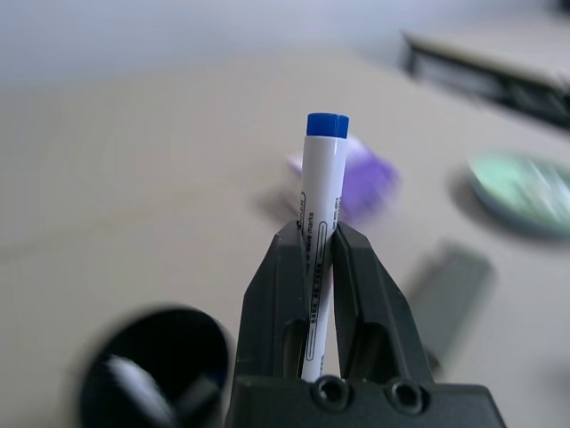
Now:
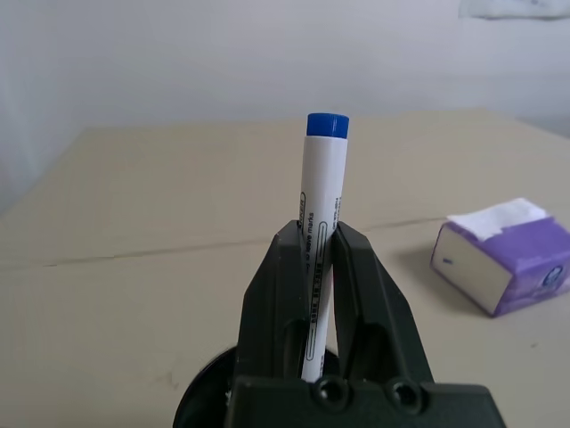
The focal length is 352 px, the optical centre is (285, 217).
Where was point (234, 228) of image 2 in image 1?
[102, 208]
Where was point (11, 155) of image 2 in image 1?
out of view
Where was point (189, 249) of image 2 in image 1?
[57, 239]
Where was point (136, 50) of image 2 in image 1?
out of view
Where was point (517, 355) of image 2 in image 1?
hidden
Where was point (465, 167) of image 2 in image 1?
[310, 108]
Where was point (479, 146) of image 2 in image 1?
[321, 85]
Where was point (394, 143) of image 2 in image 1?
[247, 91]
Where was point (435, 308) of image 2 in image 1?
hidden
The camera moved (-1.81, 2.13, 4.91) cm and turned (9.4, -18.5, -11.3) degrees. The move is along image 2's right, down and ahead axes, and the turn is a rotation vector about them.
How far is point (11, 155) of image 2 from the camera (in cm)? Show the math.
Same point in image 1: out of view, so can't triangulate
Depth ≈ 86.7 cm
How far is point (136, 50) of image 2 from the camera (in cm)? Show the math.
Same point in image 1: out of view, so can't triangulate
Depth ≈ 81.9 cm
